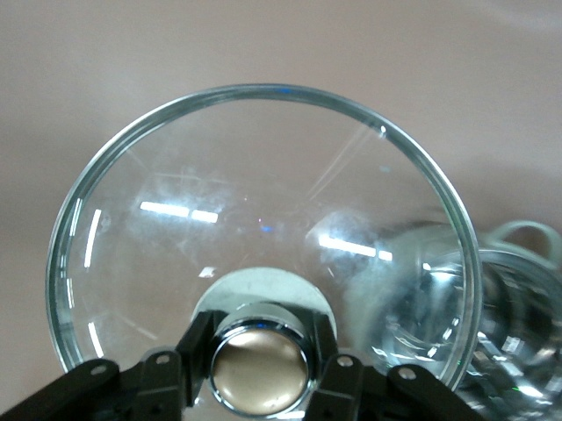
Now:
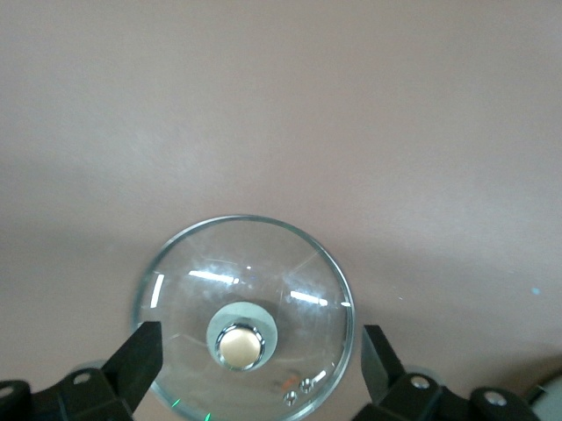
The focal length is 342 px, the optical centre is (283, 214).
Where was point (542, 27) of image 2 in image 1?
out of view
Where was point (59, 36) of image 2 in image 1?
out of view
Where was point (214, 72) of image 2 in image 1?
out of view
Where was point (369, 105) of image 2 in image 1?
[243, 16]
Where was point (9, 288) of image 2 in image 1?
out of view
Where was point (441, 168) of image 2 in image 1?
[304, 67]
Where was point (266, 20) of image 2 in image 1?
out of view
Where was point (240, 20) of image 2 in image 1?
out of view
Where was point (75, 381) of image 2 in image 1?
on the gripper
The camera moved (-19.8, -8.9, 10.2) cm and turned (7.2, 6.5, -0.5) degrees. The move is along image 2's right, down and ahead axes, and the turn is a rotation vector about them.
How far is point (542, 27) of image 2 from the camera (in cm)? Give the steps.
In image 1: out of view, so can't triangulate
Depth ~ 37.8 cm
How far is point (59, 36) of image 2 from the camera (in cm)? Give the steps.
In image 1: out of view, so can't triangulate
Depth ~ 35.6 cm
